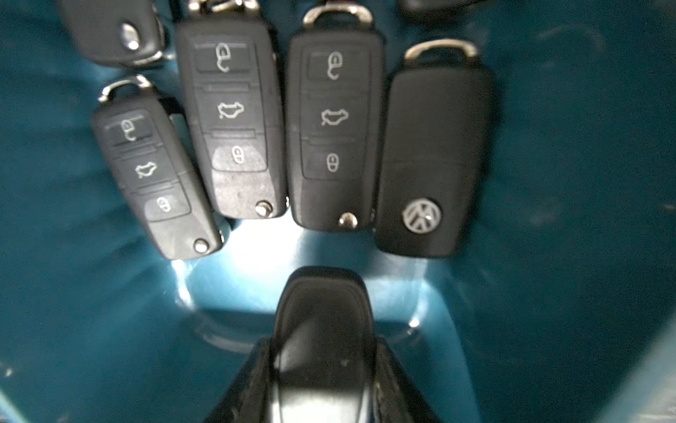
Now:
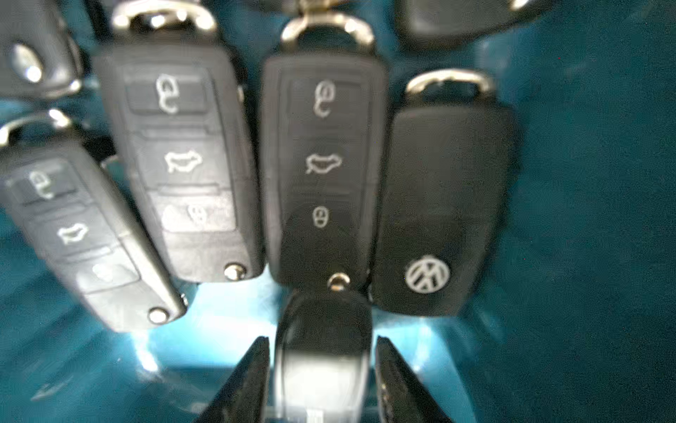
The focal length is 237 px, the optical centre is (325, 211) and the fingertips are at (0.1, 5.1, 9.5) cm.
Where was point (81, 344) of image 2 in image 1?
[139, 271]
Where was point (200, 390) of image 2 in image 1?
[224, 328]
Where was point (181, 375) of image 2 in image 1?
[210, 315]
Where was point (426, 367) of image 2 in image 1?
[425, 320]
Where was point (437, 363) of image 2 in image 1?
[435, 315]
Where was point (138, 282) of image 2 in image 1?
[188, 215]
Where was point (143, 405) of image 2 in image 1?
[179, 334]
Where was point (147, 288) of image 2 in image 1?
[195, 220]
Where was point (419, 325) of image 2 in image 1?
[420, 280]
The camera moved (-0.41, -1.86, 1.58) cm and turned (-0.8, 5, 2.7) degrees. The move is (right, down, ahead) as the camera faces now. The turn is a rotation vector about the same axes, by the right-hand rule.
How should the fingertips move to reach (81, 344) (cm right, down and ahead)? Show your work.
In image 1: (139, 271)
Lens distortion: small
With the camera's turn undone = (139, 271) rotated by (0.8, -5, -2.7) degrees = (107, 282)
Parallax in y = 282 − 344 = -62 px
Pixels from centre = 282 − 211 = 71 px
Depth = (focal length × move down − pixels from centre × move ahead) / parallax = (237 × (-1.86) − 71 × 1.58) / (-62) = (-440.82 − 112.18) / (-62) = -553 / (-62) = 8.9 cm
Right of the camera ≈ -9.2 cm
Down from the camera ≈ 4.7 cm
From the fingertips = (right, down, depth) − fingertips = (-9.2, 4.7, 8.9) − (0.1, 5.1, 9.5) = (-9.3, -0.4, -0.6) cm
Between the fingers? no
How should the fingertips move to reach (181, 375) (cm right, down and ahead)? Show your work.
In image 1: (210, 315)
Lens distortion: small
With the camera's turn undone = (210, 315) rotated by (0.8, -5, -2.7) degrees = (189, 322)
Parallax in y = 322 − 375 = -53 px
Pixels from centre = 322 − 211 = 111 px
Depth = (focal length × move down − pixels from centre × move ahead) / parallax = (237 × (-1.86) − 111 × 1.58) / (-53) = (-440.82 − 175.38) / (-53) = -616.2 / (-53) = 11.6 cm
Right of the camera ≈ -7.0 cm
Down from the camera ≈ 7.5 cm
From the fingertips = (right, down, depth) − fingertips = (-7.0, 7.5, 11.6) − (0.1, 5.1, 9.5) = (-7.1, 2.4, 2.1) cm
Between the fingers? no
